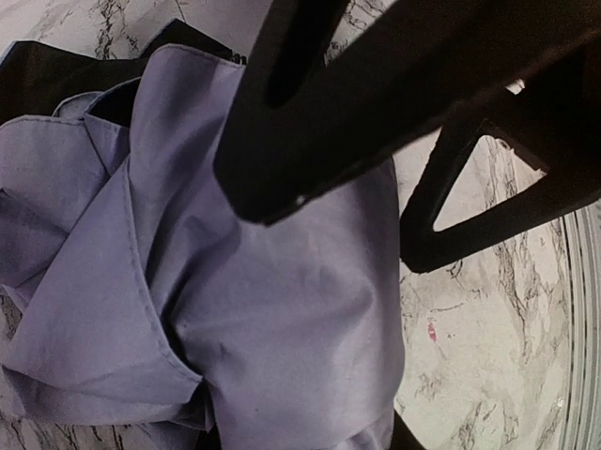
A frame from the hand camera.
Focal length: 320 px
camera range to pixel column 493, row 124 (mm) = 84
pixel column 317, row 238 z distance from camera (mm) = 50
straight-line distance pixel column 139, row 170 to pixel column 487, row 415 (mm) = 195
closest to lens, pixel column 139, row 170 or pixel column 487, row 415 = pixel column 139, row 170
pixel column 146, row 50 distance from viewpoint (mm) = 120
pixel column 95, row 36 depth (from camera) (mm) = 117
